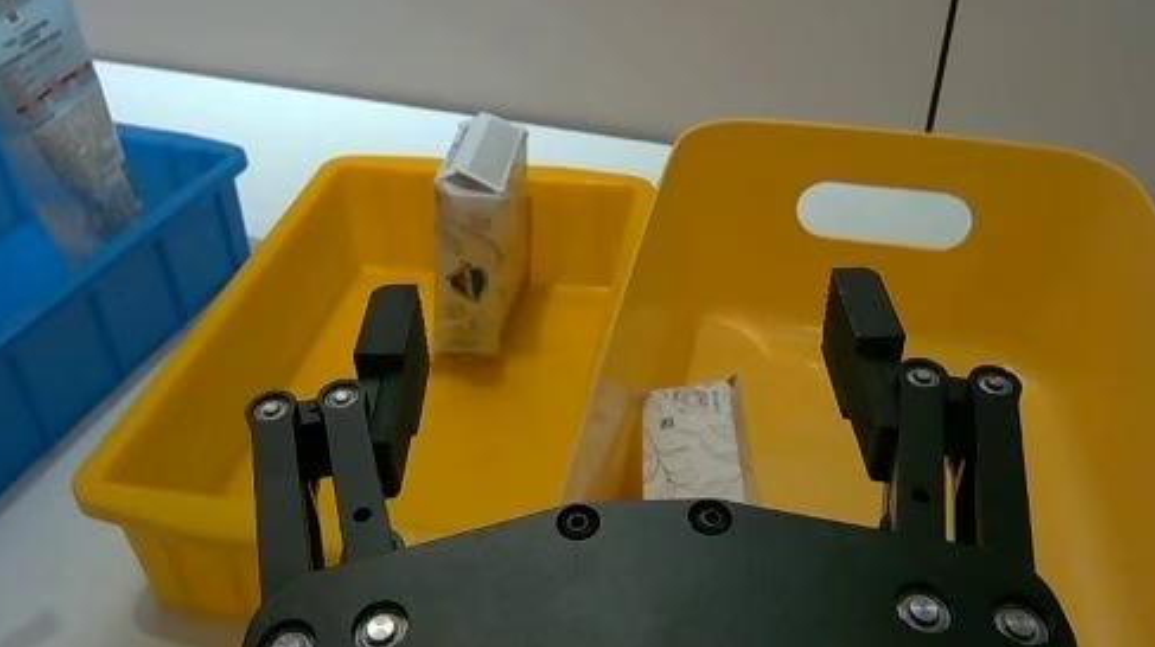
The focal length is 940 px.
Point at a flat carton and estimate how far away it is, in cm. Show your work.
Location: (693, 441)
Endpoints: (643, 441), (741, 441)
Size in pixels = 741 - 643 = 98 px
Real size ≈ 3.6 cm
Depth = focal length × real size / size in pixels = 940 × 3.6 / 98 = 34.5 cm
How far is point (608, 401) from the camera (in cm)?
32.5
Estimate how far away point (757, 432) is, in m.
0.436
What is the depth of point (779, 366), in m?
0.474
